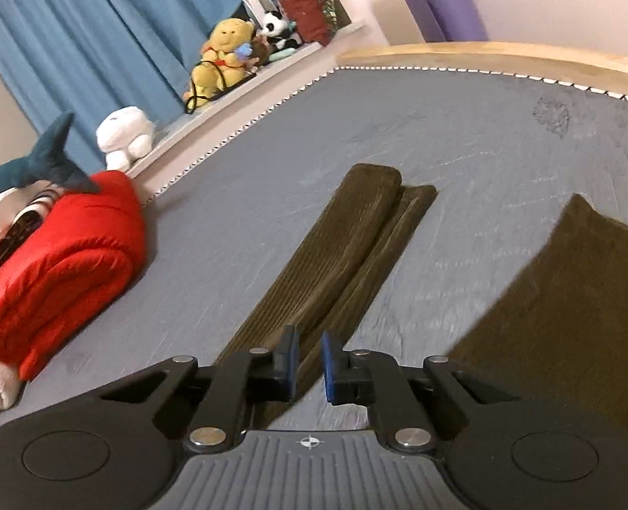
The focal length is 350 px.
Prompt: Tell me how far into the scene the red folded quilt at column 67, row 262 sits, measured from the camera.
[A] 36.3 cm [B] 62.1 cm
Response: B

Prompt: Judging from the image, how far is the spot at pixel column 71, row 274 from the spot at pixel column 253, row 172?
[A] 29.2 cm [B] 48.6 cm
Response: B

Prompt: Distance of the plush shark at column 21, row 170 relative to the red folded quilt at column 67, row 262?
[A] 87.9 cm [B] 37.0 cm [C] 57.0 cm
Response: B

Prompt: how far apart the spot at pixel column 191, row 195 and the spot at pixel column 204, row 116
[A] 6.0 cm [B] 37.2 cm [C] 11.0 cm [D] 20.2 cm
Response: B

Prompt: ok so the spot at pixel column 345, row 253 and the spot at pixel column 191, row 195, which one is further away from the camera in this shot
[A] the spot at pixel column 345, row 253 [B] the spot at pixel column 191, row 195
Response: B

